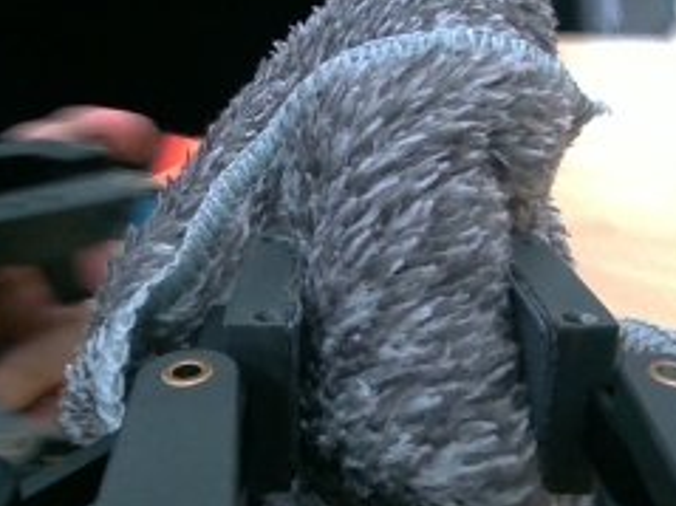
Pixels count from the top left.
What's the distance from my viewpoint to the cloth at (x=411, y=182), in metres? Close to 0.085m.
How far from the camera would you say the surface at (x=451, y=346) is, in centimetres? About 8.2cm.
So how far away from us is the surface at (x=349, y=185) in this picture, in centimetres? It's 8.7cm away.
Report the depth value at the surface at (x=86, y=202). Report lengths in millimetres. Its depth is about 170mm.
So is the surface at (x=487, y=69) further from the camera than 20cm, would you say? Nope
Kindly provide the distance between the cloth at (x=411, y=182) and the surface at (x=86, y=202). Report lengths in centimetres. Close to 11.7cm.
